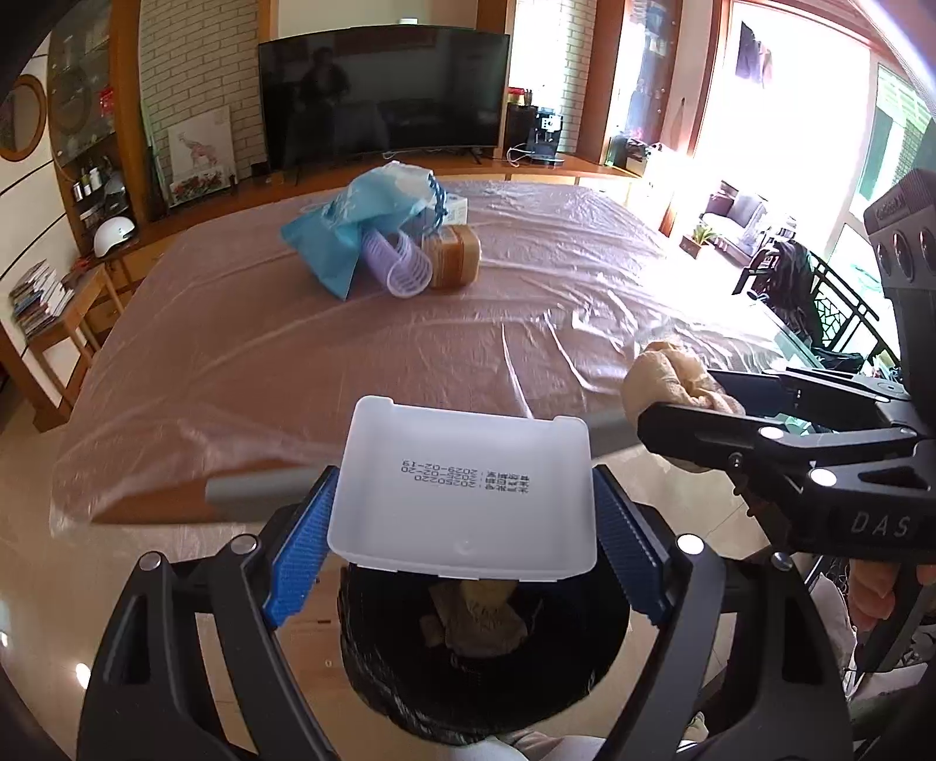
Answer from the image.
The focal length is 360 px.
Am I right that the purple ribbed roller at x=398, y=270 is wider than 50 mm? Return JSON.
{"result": false}
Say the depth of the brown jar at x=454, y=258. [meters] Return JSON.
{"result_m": 0.253}
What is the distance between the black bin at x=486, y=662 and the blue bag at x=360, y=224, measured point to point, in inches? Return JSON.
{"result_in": 18.0}
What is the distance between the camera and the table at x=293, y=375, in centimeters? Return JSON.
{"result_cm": 20.4}
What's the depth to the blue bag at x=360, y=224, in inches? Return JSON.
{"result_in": 9.9}
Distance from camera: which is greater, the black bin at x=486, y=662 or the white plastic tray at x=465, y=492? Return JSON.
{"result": "black bin"}
